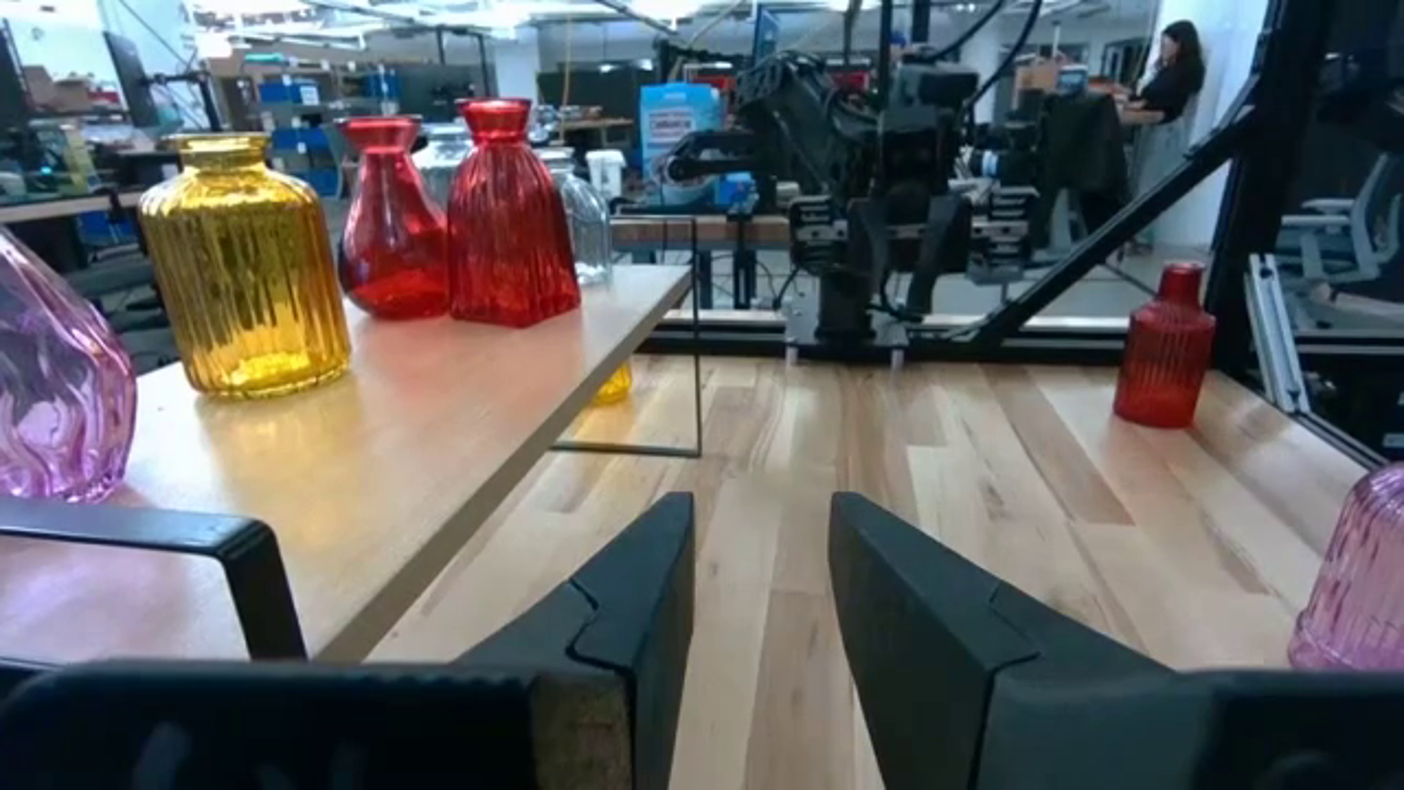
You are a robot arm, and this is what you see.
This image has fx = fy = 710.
What's the minimum gripper opening that fits around the red vase at (514, 288)? [inches] Return JSON. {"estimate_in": 2.3}
How long do you think the yellow vase at (231, 218) is? [inches] Return JSON. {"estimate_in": 3.8}
Not the pixel distance, the real one: how far is the red vase at (514, 288) from the ribbed pink vase at (66, 365)? [inches] Return JSON. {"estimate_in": 7.6}
What's your best estimate of how long the red vase at (514, 288) is? [inches] Return JSON. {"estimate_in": 4.4}
Give the depth of the red vase at (514, 288) relative to the camera. [inches] Return JSON. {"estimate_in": 14.2}
